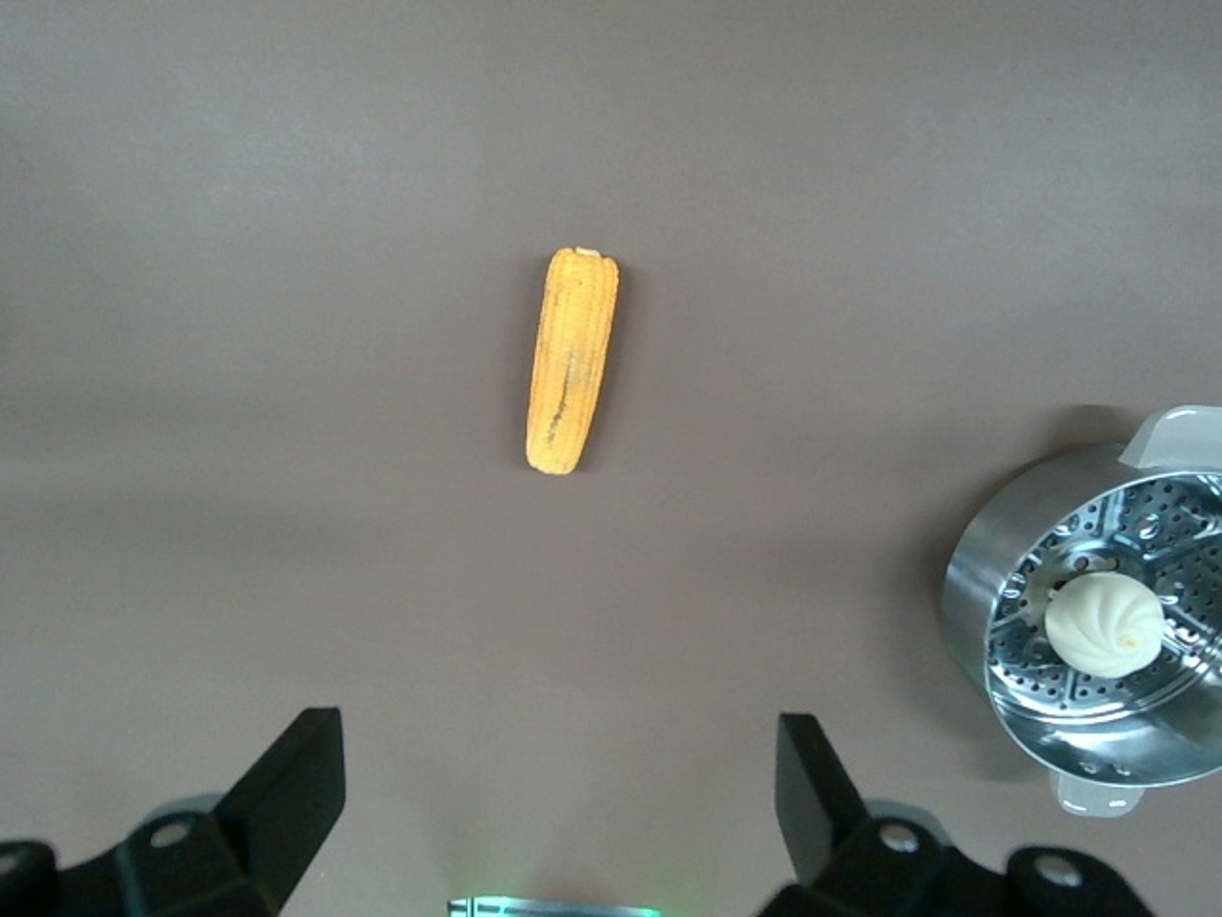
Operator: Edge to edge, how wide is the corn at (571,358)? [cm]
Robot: 4.8 centimetres.
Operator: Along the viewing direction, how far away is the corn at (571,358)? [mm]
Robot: 492 millimetres.
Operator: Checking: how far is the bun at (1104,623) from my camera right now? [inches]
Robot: 21.0 inches.
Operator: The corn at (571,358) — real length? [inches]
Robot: 6.0 inches.
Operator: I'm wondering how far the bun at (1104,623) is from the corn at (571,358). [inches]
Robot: 16.9 inches.
